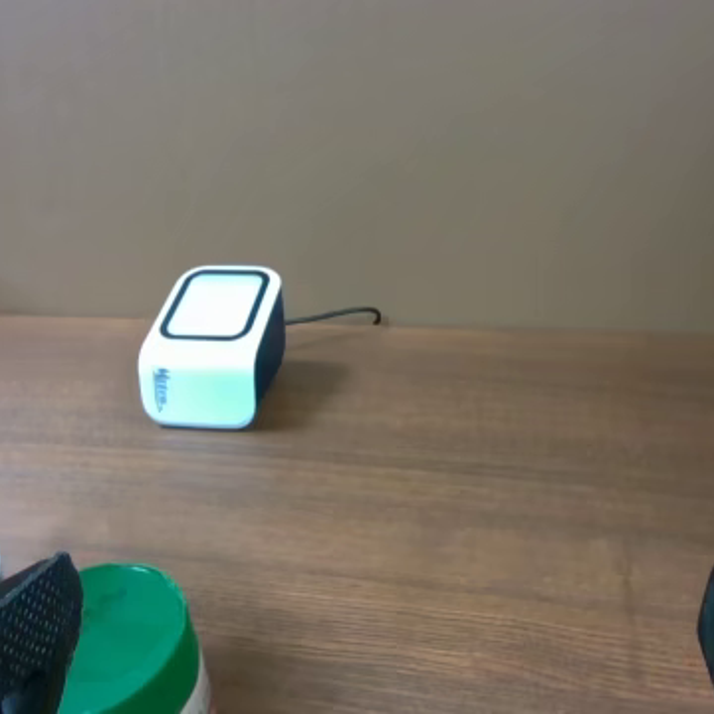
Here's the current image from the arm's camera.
Compute the displacement from the fingertips to the green-lidded jar at (139, 673) in the end-effector frame.
[A] left: 7.9 cm / down: 10.3 cm / forward: 6.9 cm
[B] right: 7.9 cm / up: 10.3 cm / forward: 6.9 cm
[C] left: 7.9 cm / up: 10.3 cm / forward: 6.9 cm
[D] right: 7.9 cm / down: 10.3 cm / forward: 6.9 cm
=> [A] left: 7.9 cm / down: 10.3 cm / forward: 6.9 cm
